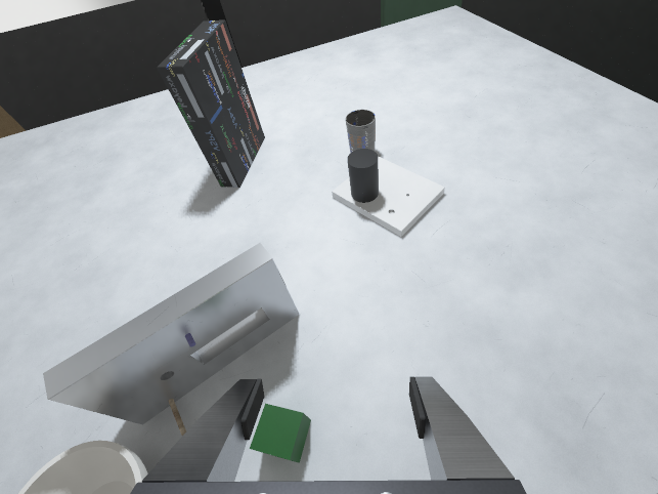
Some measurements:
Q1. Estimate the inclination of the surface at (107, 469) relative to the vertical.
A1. 46°

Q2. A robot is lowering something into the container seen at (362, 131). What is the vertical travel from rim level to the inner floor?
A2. 0.048 meters

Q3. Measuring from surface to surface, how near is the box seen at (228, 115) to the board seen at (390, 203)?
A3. 0.131 meters

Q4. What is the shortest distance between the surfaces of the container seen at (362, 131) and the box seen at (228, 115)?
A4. 0.139 meters

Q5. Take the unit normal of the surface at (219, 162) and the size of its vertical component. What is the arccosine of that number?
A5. 90°

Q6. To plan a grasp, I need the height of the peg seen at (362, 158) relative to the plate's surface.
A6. 0.051 meters

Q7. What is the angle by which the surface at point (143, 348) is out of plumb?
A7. 0°

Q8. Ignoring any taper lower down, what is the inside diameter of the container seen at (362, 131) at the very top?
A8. 0.037 meters

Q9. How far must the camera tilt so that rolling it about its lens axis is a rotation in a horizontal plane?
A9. 39°

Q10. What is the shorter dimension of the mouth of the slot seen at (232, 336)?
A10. 0.024 meters

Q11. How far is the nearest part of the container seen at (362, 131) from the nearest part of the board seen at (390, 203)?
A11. 0.008 meters

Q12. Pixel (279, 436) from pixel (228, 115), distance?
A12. 0.364 meters

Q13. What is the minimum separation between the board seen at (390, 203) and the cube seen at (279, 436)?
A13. 0.209 meters

